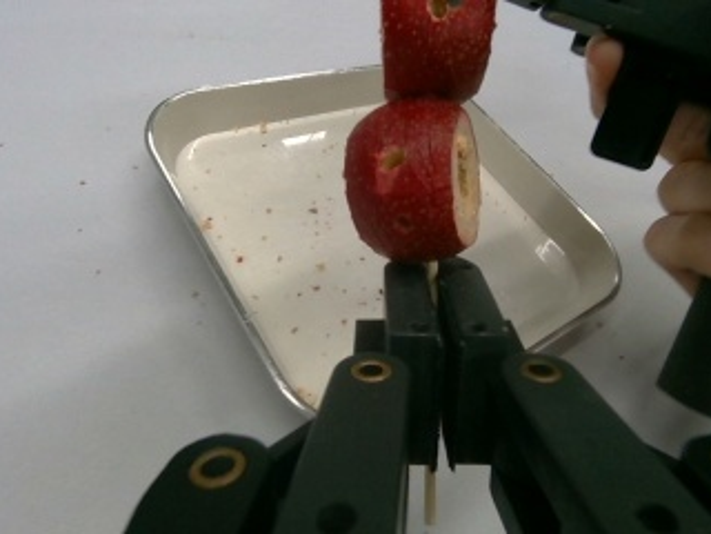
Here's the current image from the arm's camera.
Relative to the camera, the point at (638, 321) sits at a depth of 8 inches.
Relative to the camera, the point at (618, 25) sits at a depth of 5 inches.
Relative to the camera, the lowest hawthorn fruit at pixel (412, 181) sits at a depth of 3 inches.
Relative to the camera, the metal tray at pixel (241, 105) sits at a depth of 8 inches.
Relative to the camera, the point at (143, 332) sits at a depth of 6 inches.
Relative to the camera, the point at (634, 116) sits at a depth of 5 inches.
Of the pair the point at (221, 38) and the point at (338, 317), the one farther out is the point at (221, 38).
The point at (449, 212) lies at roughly 3 inches from the camera.
